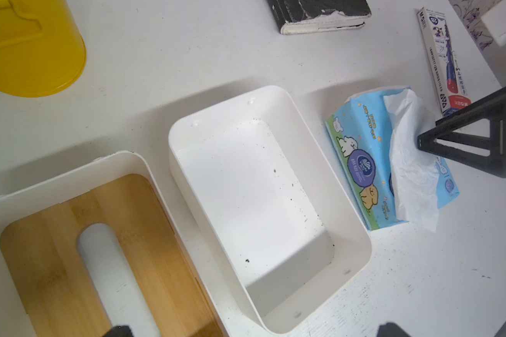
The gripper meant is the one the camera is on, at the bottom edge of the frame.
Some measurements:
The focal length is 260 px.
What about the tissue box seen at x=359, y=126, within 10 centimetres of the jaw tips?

no

